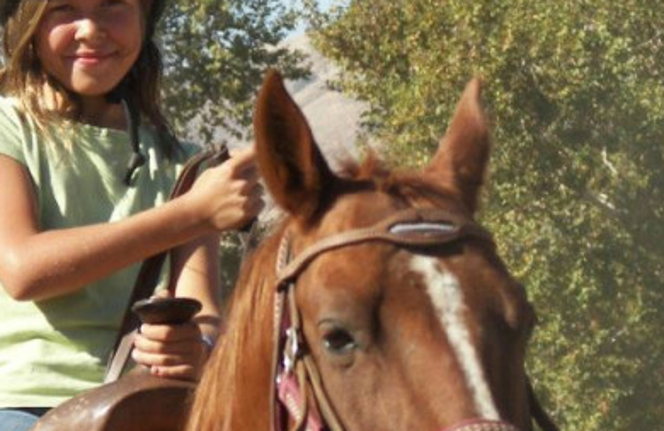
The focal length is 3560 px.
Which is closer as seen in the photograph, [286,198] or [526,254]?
[286,198]

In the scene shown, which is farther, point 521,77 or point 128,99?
point 521,77

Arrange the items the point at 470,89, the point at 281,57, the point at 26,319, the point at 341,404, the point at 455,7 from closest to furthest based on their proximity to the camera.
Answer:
the point at 341,404, the point at 470,89, the point at 26,319, the point at 455,7, the point at 281,57

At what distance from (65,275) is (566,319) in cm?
5854

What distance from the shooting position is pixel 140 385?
7.28m

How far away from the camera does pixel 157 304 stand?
282 inches

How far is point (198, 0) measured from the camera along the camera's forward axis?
7302 centimetres

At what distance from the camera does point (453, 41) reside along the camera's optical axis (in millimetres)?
60159

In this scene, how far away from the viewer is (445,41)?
2373 inches

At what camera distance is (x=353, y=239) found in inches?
220

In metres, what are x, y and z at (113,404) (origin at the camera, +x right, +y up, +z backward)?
(-0.44, -0.38, -7.20)

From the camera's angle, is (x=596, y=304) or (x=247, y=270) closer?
(x=247, y=270)

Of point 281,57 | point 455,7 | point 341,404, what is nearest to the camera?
point 341,404

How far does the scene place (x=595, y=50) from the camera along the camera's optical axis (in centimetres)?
6310

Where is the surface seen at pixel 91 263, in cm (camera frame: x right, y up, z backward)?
(-48, -9, -707)

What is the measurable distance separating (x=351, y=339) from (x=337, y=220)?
1.20 ft

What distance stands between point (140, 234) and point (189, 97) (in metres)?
65.6

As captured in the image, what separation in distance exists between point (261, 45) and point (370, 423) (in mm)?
69595

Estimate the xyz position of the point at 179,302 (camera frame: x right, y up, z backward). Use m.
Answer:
(-0.31, -0.18, -7.24)

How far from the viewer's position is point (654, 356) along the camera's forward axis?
65.1 meters

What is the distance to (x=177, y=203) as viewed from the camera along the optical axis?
271 inches

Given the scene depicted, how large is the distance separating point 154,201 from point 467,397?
10.1ft

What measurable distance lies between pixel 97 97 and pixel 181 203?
1.61 meters
